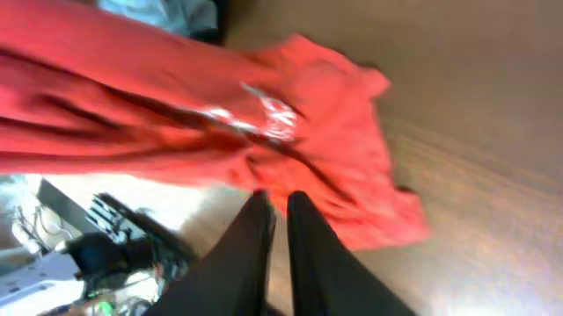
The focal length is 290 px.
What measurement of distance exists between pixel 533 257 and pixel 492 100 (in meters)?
0.149

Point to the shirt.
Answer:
(290, 114)

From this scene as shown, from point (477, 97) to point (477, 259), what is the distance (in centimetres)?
15.8

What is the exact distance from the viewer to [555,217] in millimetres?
252

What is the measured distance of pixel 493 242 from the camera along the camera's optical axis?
27.0cm

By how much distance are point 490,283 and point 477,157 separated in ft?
0.399

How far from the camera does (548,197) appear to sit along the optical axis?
254 mm

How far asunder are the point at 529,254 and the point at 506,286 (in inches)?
1.45

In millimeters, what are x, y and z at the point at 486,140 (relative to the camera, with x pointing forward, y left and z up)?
(273, -201, 16)

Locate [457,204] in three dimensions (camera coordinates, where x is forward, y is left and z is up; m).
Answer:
(0.282, -0.178, -0.047)

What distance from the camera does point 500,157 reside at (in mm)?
269

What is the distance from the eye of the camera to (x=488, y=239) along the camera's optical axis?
27.2cm

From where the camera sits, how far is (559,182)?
25.0 cm

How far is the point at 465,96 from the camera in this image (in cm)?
28.0

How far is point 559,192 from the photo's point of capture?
25.1cm
